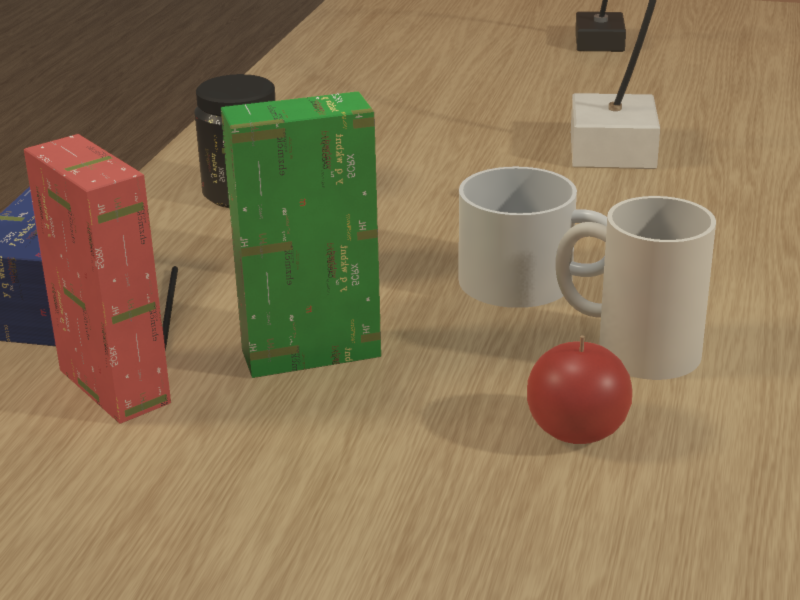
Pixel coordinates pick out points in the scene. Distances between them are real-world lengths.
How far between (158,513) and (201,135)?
1.414 ft

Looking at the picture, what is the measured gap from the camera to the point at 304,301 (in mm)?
894

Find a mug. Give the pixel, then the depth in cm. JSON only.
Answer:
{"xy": [517, 242], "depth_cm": 96.4}

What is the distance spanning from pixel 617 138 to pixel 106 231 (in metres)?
0.55

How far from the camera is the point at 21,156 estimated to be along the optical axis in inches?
132.75

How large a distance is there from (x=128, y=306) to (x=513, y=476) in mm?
259

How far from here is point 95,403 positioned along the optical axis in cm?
88.7

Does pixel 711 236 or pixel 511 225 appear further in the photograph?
pixel 511 225

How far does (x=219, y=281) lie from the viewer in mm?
1034

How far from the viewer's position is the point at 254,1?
4.52 m

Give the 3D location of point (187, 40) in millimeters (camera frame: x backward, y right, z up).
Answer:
(-4163, -657, 802)

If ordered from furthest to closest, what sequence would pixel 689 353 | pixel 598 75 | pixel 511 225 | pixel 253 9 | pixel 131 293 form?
pixel 253 9 > pixel 598 75 > pixel 511 225 > pixel 689 353 > pixel 131 293

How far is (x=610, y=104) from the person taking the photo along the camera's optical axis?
1221mm

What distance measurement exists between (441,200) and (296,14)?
3.35 metres

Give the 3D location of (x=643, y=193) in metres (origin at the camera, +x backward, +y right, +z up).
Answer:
(-1.162, 0.210, 0.092)

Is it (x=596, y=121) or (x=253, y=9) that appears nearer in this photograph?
(x=596, y=121)

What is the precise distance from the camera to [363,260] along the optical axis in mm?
892

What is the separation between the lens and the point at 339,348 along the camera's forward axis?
36.15 inches
